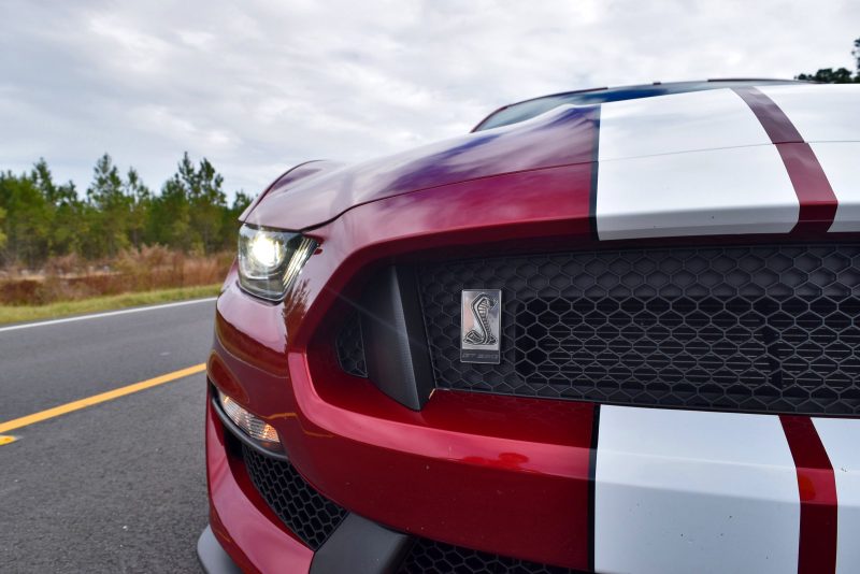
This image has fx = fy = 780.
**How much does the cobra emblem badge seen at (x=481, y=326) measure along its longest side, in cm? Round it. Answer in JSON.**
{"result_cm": 10}

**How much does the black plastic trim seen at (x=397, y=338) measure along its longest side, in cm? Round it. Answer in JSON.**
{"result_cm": 21}

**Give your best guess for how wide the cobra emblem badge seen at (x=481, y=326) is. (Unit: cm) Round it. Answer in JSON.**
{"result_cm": 6}

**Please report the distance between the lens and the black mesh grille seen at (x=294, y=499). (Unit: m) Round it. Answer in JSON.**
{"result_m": 1.19}

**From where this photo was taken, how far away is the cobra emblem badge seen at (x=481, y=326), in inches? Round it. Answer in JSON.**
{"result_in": 45}

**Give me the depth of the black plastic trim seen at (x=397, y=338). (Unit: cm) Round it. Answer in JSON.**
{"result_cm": 114}

